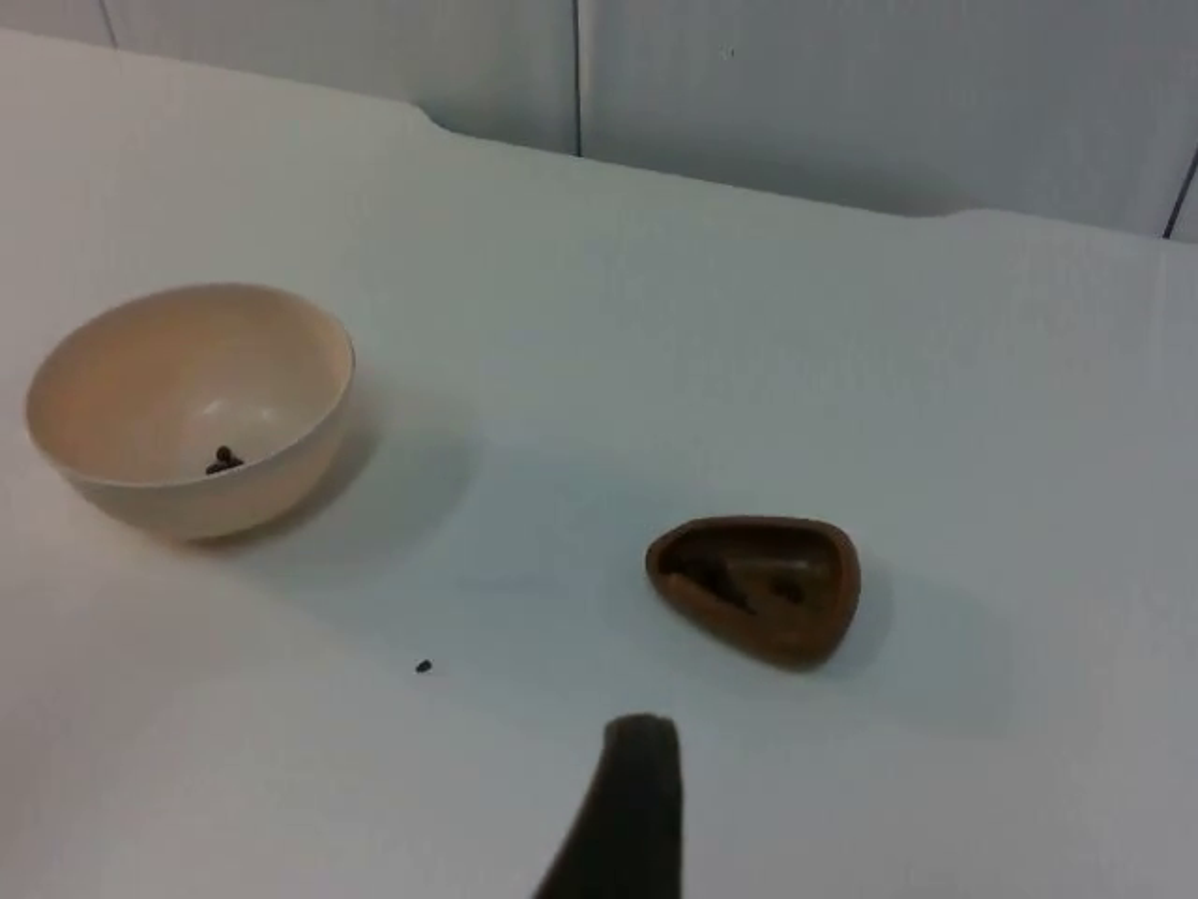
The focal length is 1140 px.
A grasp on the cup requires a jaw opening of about 3.5 inches.
